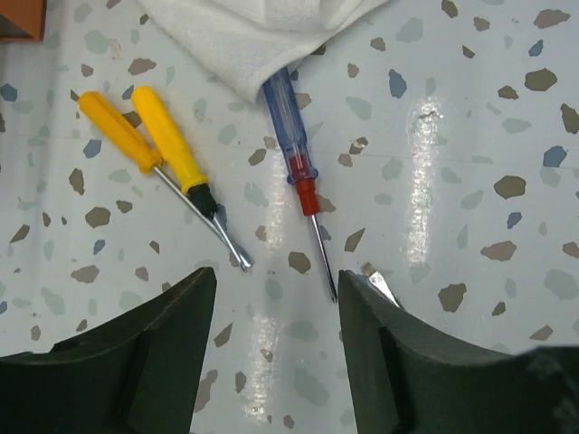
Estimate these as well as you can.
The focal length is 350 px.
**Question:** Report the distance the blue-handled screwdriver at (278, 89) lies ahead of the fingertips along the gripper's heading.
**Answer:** That'd be 0.127 m.

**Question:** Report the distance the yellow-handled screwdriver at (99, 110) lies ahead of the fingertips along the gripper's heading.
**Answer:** That'd be 0.129 m.

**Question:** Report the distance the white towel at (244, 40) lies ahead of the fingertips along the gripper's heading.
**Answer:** That'd be 0.156 m.

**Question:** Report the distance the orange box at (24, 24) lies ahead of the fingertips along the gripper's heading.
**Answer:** That'd be 0.184 m.

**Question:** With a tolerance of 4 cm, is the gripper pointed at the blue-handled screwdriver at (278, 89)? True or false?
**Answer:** True.

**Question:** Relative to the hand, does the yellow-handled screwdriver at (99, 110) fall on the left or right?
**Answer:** I'd say left.

